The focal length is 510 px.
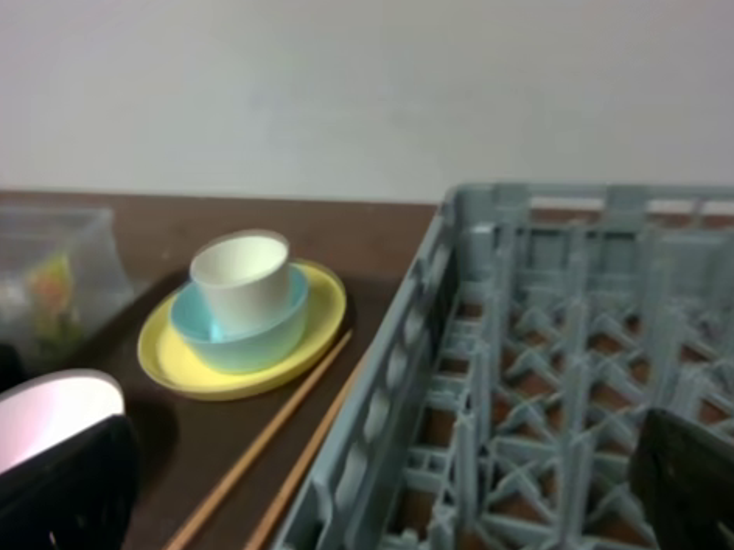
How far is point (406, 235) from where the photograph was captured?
1.947 feet

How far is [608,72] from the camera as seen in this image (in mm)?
503

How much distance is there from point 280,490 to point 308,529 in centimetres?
11.9

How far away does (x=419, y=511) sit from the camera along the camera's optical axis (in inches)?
11.89

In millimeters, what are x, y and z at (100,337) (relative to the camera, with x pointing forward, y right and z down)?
(486, -254, 60)

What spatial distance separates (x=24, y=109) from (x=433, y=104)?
2.239 feet

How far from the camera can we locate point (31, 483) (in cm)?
6.9

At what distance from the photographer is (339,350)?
43.3 cm

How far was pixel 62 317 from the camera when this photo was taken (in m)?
0.464

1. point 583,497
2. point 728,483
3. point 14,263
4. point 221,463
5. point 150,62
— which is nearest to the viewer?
point 728,483

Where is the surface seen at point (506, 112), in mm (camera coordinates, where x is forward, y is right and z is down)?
(560, 156, -182)

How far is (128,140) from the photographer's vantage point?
78.2 cm

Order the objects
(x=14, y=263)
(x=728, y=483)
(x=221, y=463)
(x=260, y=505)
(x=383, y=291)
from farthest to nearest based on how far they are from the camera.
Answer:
(x=14, y=263), (x=383, y=291), (x=221, y=463), (x=260, y=505), (x=728, y=483)

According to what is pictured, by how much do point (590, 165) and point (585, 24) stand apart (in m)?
0.147

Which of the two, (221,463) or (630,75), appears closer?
(221,463)

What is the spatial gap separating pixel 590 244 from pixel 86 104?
74.5 centimetres

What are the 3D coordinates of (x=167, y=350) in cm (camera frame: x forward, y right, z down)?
(45.2, -17.7, 6.7)

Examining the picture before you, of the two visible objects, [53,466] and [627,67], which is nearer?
[53,466]

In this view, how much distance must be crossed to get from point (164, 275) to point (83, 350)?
11.6 centimetres

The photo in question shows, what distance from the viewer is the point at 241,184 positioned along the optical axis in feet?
2.450

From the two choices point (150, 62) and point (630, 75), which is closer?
point (630, 75)

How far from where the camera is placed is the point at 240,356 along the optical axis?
0.399m

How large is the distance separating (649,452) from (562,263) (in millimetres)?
390
